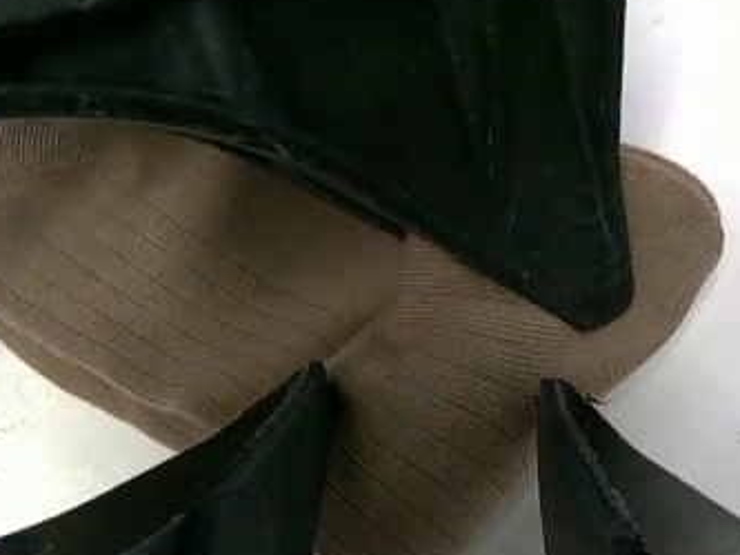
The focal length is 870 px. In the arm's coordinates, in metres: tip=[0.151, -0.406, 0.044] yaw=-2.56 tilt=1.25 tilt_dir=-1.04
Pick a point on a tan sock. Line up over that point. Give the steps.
Tan sock: at (136, 276)
Spot straight below the gripper: (428, 402)
Offset right in the picture ≈ -0.058 m
Offset up in the picture ≈ 0.027 m
Picture right, in the arm's axes = (cos(yaw), sin(yaw)) = (cos(-2.56), sin(-2.56)) = (-0.836, -0.549)
Picture up, in the arm's axes = (-sin(yaw), cos(yaw)) = (0.549, -0.836)
Move = offset right × picture right + offset up × picture up = -0.058 × (-0.836, -0.549) + 0.027 × (0.549, -0.836) = (0.063, 0.009) m
Goal = tip + move = (0.151, -0.406) + (0.063, 0.009) = (0.214, -0.397) m
Distance to move = √(0.063² + 0.009²) = 0.064 m
Lined up before moving (within 0.02 m)? 0.064 ≥ 0.02, so no
